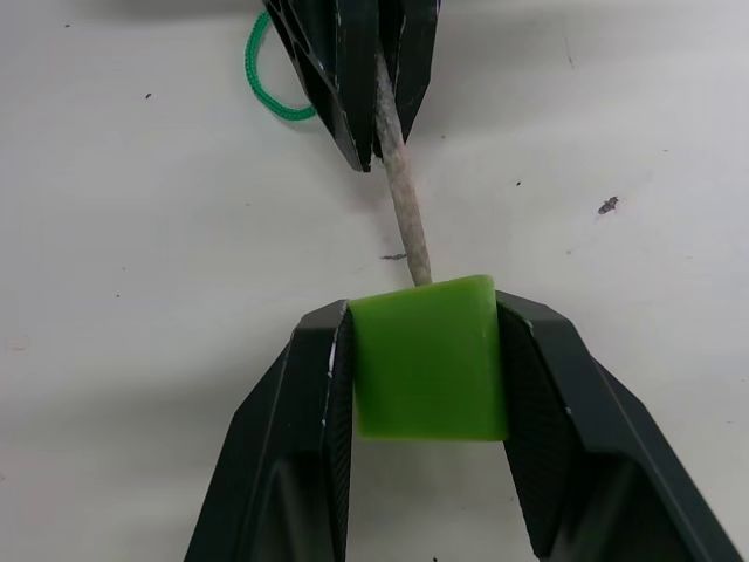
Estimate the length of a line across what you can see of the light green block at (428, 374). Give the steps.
Actual size: about 2.8 cm
Endpoints: (422, 287), (433, 439)
Apparent size = sqrt((433 - 422)^2 + (439 - 287)^2) = 152 px
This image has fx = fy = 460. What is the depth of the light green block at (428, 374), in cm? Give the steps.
Distance from the camera = focal length * actual size / apparent size = 460 * 2.8 / 152 = 8.5 cm
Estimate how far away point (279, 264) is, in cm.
11.3
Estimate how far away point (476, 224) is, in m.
0.113
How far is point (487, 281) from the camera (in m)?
0.082
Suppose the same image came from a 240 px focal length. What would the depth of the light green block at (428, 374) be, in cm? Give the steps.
Distance from the camera = focal length * actual size / apparent size = 240 * 2.8 / 152 = 4.4 cm
